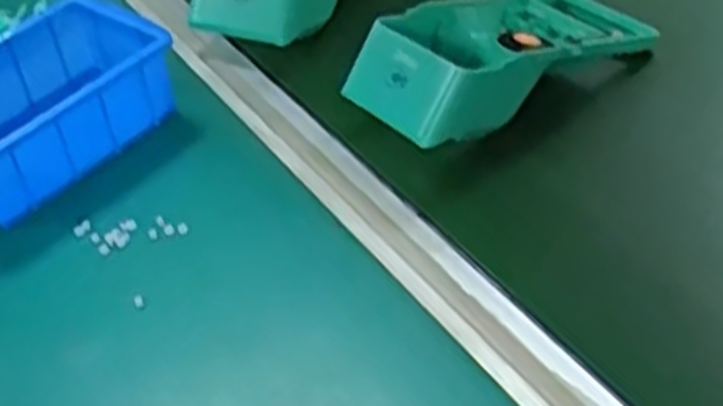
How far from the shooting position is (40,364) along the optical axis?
0.456m

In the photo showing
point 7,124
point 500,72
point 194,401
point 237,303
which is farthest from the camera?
point 7,124

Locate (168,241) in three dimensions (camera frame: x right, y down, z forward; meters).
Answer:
(-0.100, 0.020, 0.520)

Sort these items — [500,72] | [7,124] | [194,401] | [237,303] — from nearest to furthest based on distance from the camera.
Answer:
[194,401]
[237,303]
[500,72]
[7,124]

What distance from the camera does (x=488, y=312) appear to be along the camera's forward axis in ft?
1.539

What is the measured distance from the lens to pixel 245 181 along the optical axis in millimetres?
529

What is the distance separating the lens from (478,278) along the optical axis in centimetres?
48.3

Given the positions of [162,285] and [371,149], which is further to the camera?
[371,149]

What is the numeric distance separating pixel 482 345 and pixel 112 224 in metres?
0.210

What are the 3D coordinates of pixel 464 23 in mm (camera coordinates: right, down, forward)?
(63, -109, 616)

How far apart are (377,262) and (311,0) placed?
20.8 cm

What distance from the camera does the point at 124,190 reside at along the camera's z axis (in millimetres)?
557

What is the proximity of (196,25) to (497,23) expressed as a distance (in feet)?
0.626

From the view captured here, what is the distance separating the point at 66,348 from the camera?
0.463 meters

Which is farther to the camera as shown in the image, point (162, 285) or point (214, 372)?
point (162, 285)

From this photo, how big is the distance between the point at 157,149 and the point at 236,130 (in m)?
0.049

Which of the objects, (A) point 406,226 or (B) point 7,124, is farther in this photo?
(B) point 7,124

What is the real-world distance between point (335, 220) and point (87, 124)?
151mm

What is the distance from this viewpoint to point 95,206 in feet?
1.800

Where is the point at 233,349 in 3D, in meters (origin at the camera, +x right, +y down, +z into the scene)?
(-0.057, 0.065, 0.449)

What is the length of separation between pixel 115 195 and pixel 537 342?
0.808ft

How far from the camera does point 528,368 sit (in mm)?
445

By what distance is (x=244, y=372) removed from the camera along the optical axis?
438 mm
